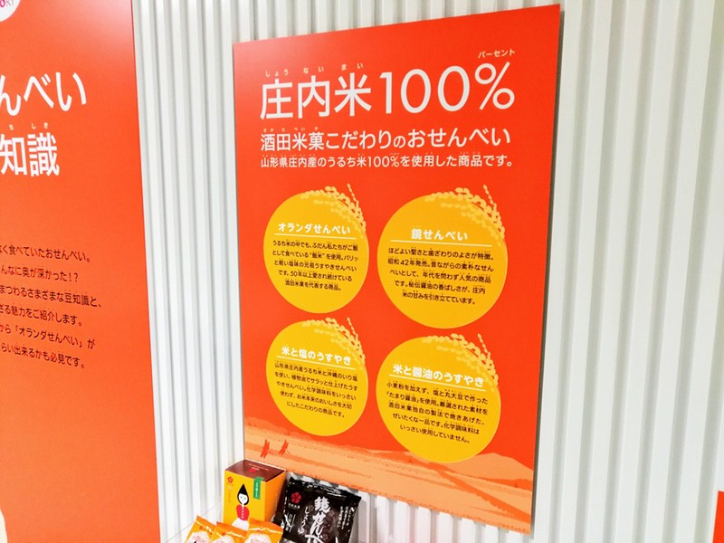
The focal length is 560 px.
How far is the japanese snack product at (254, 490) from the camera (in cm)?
140.8
